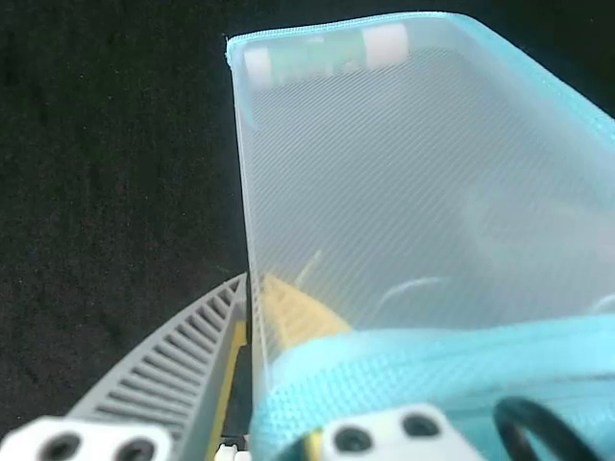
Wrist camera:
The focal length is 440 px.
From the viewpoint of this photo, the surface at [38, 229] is 241 mm away.
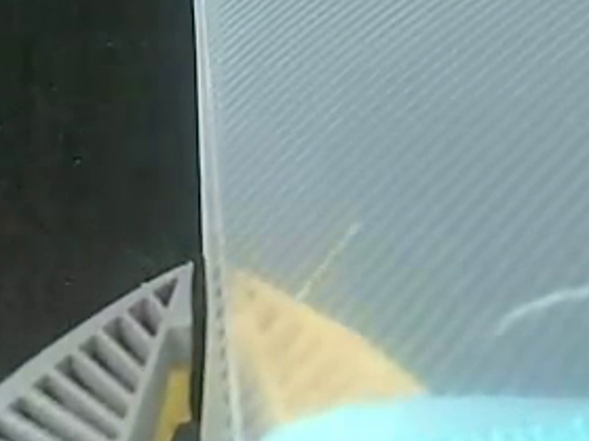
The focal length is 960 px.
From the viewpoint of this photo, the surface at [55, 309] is 258 mm away.
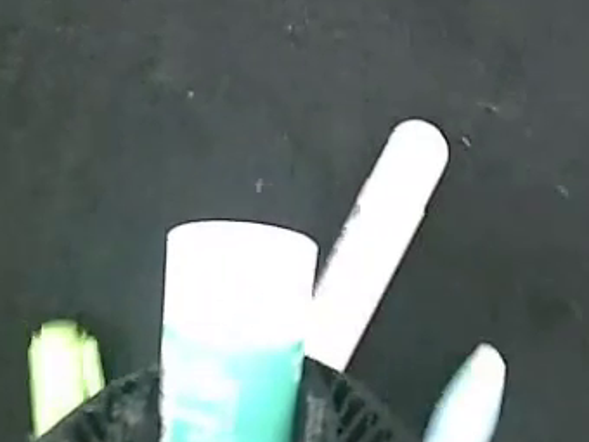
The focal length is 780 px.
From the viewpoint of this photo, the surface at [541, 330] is 184 mm away.
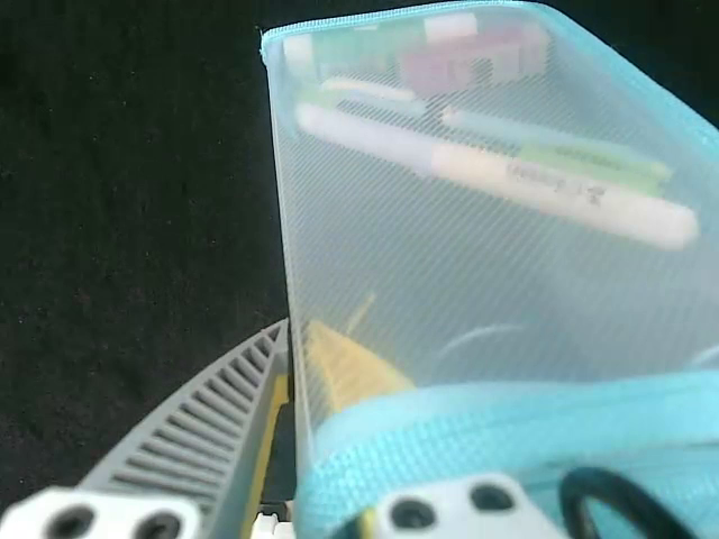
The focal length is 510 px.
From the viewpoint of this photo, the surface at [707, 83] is 220 mm away.
